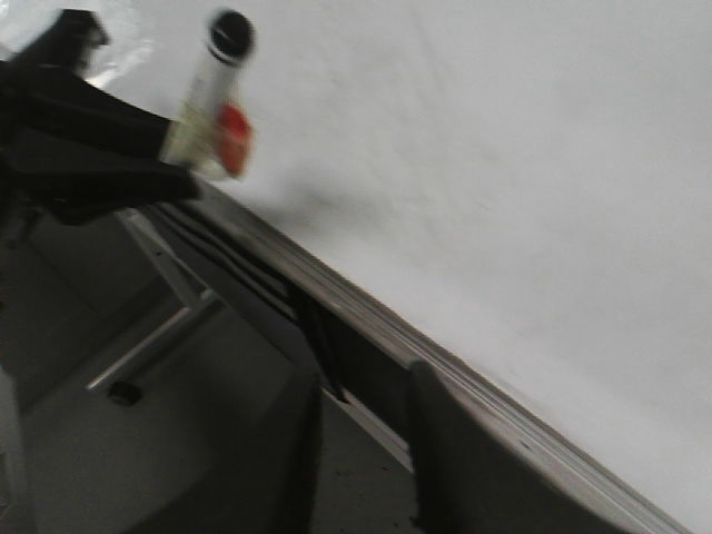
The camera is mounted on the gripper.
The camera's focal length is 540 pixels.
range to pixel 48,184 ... 240mm
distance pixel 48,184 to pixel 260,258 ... 121mm
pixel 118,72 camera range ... 419mm
